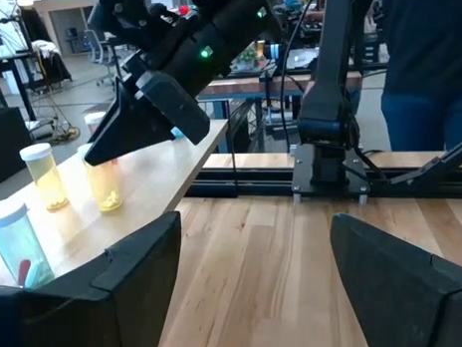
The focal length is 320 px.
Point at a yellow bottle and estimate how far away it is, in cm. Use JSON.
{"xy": [104, 173], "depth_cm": 28.7}
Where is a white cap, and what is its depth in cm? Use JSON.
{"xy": [4, 212], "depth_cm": 19.5}
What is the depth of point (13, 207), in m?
0.199
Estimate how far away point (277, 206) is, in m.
0.534
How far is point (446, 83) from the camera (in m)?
0.656
